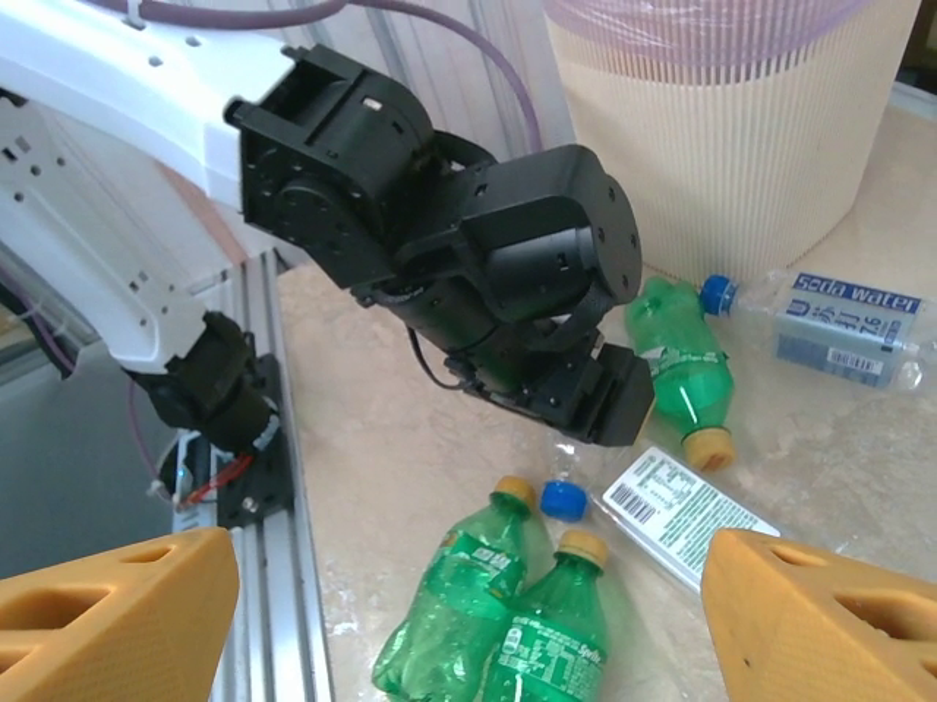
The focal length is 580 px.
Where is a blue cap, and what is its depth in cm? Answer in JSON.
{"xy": [564, 500], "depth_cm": 39.3}
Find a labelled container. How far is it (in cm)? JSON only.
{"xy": [729, 113], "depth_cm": 37.4}
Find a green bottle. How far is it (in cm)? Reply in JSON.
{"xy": [665, 322], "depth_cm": 43.7}
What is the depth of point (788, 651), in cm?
7.1
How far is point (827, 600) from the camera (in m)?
0.068
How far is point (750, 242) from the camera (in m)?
0.460
